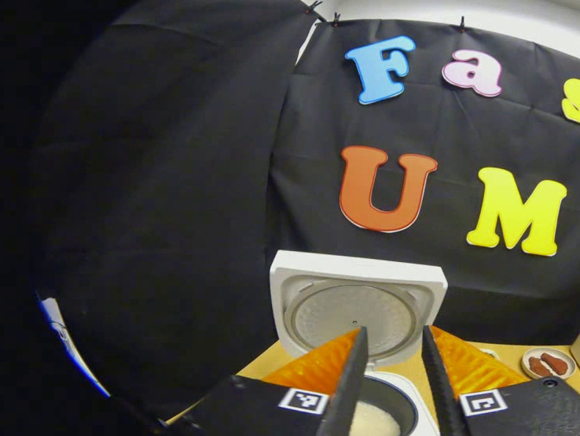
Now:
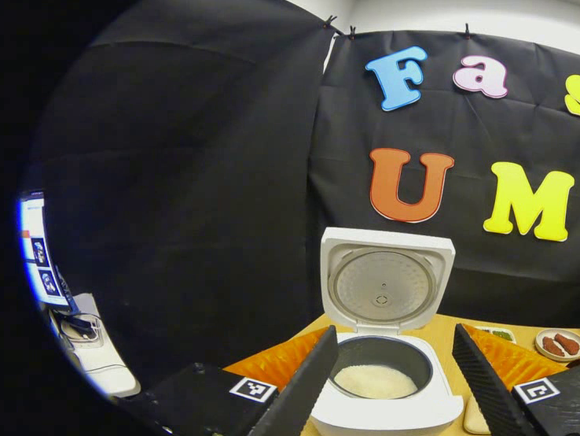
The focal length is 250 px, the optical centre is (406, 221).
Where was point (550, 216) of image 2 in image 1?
[539, 229]
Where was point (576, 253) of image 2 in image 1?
[564, 269]
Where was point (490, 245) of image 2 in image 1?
[472, 259]
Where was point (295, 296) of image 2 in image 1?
[254, 312]
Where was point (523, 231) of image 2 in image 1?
[509, 245]
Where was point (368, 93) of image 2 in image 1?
[346, 84]
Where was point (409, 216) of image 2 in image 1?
[384, 224]
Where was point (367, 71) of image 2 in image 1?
[347, 59]
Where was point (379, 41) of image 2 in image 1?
[364, 29]
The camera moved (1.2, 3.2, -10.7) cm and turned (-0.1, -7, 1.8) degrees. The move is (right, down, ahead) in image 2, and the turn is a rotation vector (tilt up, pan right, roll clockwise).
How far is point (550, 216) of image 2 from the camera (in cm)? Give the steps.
Same point in image 1: (539, 229)
Lens distortion: too large to triangulate
Depth by eye: about 79.0 cm
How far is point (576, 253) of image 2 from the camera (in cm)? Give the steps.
Same point in image 1: (564, 269)
Lens distortion: too large to triangulate
Depth by eye: about 76.7 cm
